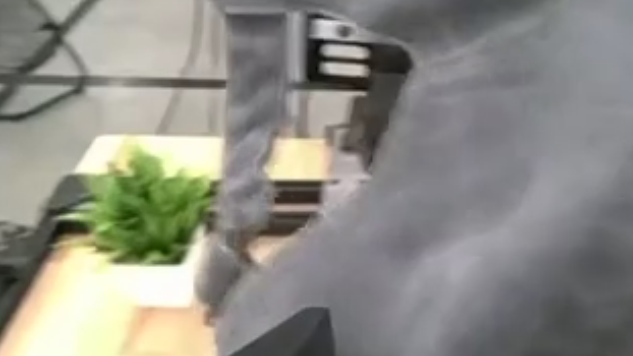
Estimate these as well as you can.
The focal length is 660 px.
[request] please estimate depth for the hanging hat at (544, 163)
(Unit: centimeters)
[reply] 8.7 cm
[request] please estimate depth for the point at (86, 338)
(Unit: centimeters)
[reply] 63.9 cm
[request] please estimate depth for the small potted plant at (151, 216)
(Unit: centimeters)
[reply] 58.3 cm
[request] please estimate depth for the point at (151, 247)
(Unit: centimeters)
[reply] 59.2 cm
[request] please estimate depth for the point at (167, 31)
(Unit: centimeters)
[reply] 312.4 cm
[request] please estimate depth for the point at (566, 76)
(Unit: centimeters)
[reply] 8.7 cm
